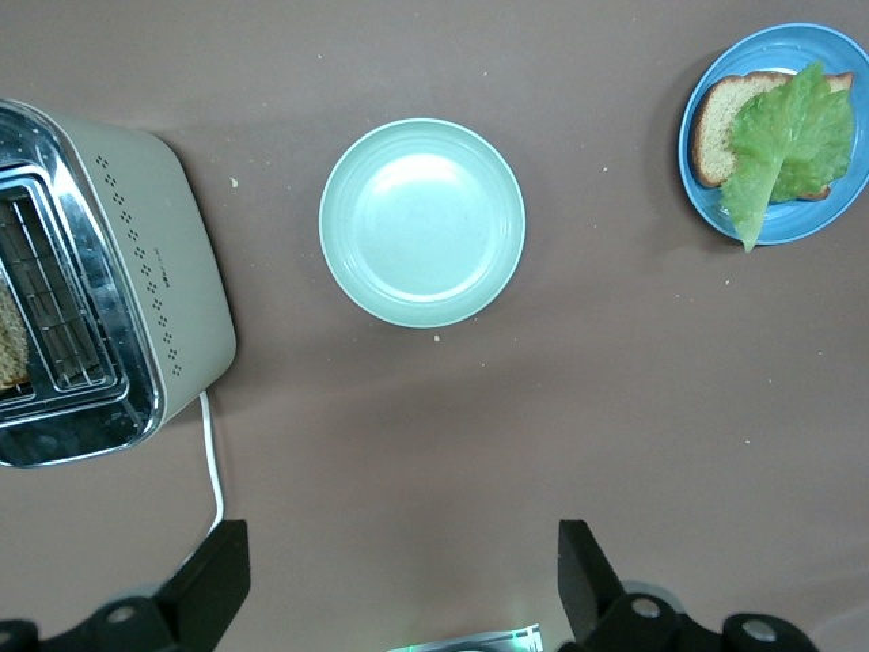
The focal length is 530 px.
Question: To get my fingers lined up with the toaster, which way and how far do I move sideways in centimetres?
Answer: 21 to the left

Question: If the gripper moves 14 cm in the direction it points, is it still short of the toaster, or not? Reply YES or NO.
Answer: YES

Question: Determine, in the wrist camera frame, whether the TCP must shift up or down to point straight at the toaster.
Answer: up

